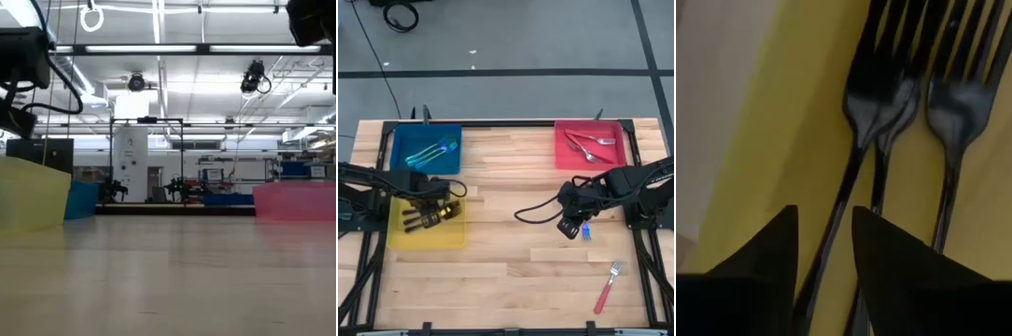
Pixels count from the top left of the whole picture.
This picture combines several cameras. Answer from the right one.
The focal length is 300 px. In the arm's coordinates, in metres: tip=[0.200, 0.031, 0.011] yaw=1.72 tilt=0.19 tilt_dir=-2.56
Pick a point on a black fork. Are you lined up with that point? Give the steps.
Black fork: pixel (825, 244)
Going straight down, the gripper lands at: (832, 203)
Gap right in the image ≈ -0.003 m
Gap up in the image ≈ -0.020 m
Image right, in the arm's axes = (cos(yaw), sin(yaw)) = (cos(1.72), sin(1.72)) = (-0.149, 0.989)
Image up, in the arm's axes = (-sin(yaw), cos(yaw)) = (-0.989, -0.149)
Move = gap right * image right + gap up * image up = -0.003 * (-0.149, 0.989) + (-0.020) * (-0.989, -0.149) = (0.020, 0.000) m
Goal = tip + move = (0.200, 0.031) + (0.020, 0.000) = (0.220, 0.031) m
Distance to move = sqrt(0.020^2 + 0.000^2) = 0.02000 m
Lined up (within 0.02 m)? 0.02000 >= 0.02, so no
